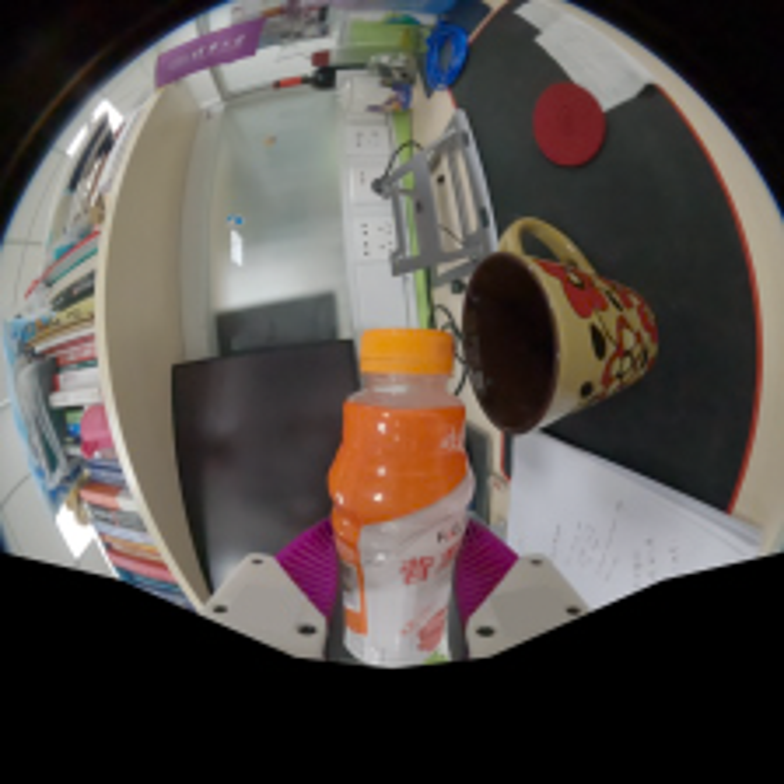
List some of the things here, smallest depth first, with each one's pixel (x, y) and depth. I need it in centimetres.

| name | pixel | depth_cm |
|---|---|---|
| yellow floral mug | [540, 341] | 17.6 |
| black monitor | [257, 435] | 43.2 |

